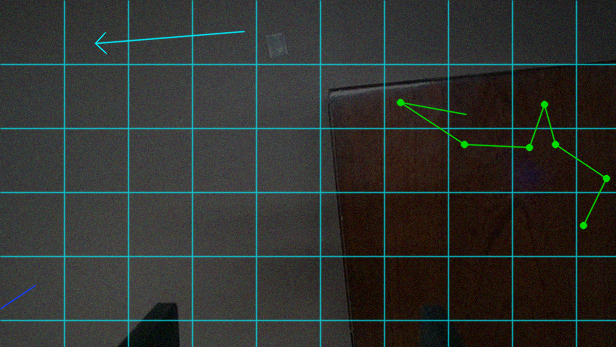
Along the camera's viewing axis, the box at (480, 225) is 36.7 cm out.
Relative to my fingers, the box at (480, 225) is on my right.
